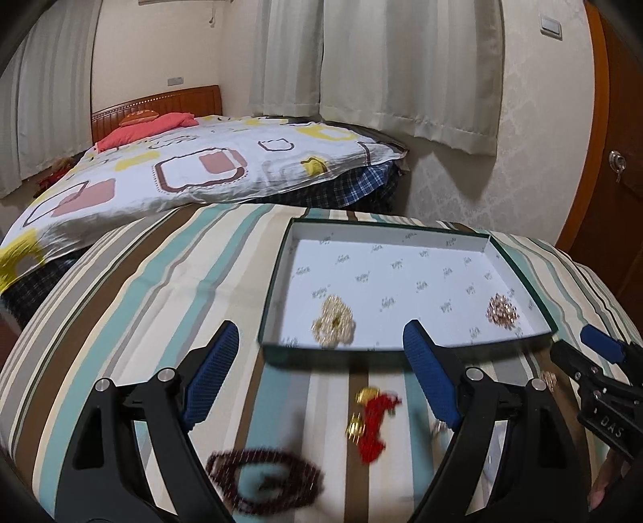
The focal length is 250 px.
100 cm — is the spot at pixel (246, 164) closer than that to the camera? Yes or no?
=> yes
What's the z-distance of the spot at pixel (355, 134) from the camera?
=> Roughly 96.1 cm from the viewpoint.
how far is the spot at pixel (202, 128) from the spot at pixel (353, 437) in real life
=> Straight line: 170.4 cm.
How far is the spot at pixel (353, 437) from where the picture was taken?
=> 14.8 cm from the camera.
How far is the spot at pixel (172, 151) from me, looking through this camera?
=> Close to 70.0 cm.
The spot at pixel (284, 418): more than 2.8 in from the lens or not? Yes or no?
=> yes
